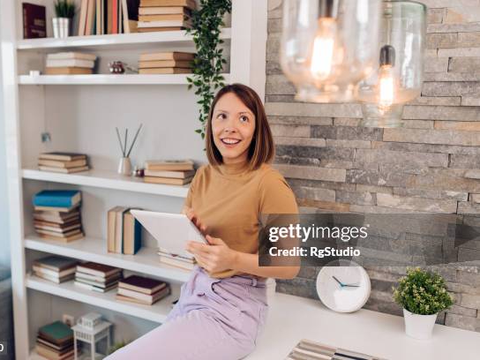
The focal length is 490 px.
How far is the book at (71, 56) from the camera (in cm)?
247.9
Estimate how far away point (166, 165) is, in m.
2.242
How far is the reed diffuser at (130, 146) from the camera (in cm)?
253.9
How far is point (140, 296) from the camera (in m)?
2.418
